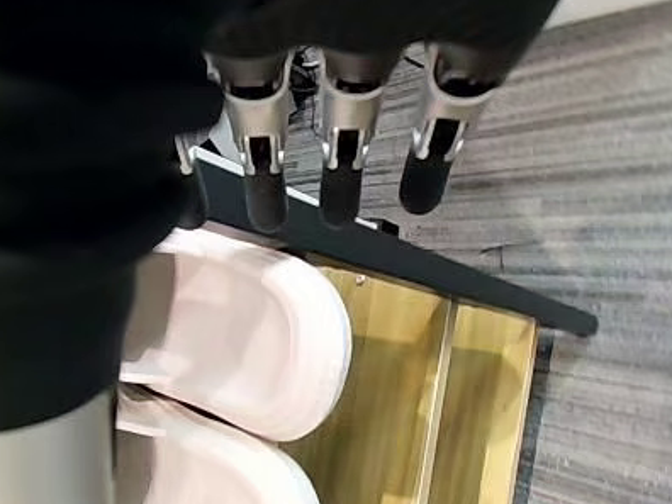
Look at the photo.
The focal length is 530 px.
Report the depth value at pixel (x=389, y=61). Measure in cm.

12 centimeters

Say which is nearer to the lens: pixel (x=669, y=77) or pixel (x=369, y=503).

pixel (x=369, y=503)

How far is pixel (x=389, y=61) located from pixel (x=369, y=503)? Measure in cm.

36 centimeters

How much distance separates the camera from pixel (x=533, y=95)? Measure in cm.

70 centimeters

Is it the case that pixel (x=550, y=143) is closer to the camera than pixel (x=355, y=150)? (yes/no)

no

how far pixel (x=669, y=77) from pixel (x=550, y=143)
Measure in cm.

11 centimeters

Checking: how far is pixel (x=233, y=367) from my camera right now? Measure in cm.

25 centimeters

